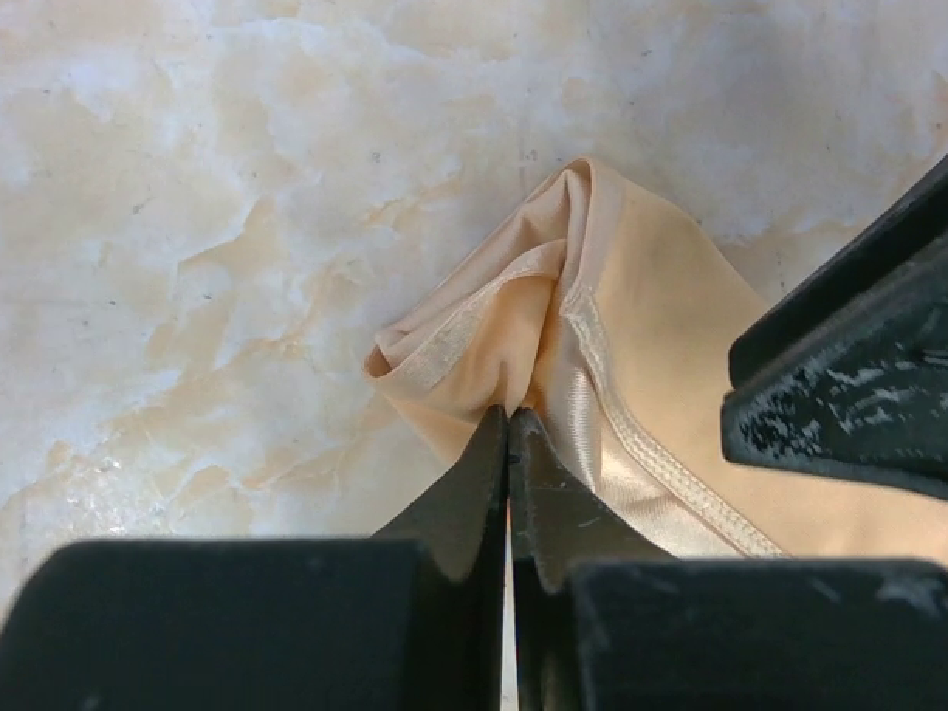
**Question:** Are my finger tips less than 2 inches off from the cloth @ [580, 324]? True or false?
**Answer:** true

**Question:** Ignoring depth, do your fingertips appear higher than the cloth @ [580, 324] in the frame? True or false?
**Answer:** false

